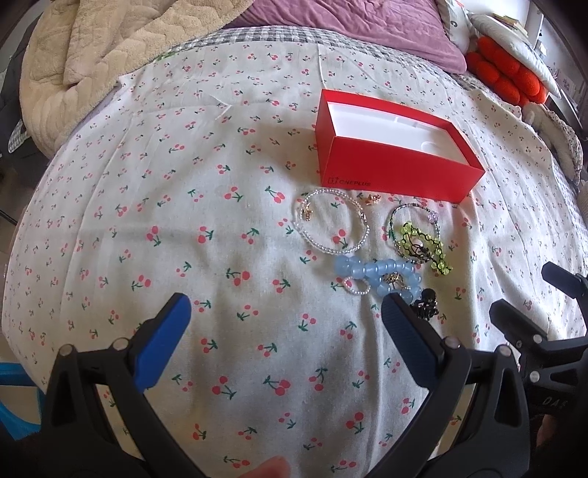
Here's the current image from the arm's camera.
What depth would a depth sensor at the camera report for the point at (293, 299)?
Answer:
156 mm
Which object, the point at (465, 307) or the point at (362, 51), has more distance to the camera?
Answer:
The point at (362, 51)
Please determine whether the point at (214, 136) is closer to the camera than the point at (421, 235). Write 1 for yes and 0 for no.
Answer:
0
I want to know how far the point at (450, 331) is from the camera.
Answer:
146 mm
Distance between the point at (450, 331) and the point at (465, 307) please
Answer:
27 mm
